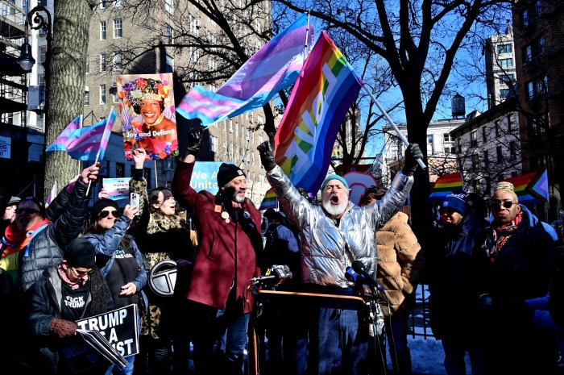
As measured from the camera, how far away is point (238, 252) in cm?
470

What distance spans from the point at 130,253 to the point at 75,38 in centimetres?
434

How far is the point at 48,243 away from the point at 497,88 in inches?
3112

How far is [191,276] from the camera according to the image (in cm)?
466

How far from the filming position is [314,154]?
18.0 feet

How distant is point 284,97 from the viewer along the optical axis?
15.1 meters

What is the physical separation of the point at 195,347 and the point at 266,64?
2.95 m

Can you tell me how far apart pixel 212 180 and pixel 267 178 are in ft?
23.2

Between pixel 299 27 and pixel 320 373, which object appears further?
pixel 299 27

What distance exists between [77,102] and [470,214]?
5.90 meters

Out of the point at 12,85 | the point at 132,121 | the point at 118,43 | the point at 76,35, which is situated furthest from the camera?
the point at 118,43

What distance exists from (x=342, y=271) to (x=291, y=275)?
18.4 inches

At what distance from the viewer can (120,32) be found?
42.2 meters

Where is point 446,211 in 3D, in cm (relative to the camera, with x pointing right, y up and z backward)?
(162, -24, -512)

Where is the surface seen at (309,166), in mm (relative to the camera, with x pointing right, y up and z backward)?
(292, 220, -5473)

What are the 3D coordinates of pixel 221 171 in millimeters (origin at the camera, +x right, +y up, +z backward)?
(-551, 148, -4789)

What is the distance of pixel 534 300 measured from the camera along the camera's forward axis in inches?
140

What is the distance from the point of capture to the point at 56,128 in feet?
25.2

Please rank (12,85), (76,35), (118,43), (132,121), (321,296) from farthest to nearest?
(118,43)
(12,85)
(132,121)
(76,35)
(321,296)

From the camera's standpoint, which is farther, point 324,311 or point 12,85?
point 12,85

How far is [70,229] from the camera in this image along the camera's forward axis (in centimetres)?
434

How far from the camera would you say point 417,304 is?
9.97 metres

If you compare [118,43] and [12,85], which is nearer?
[12,85]
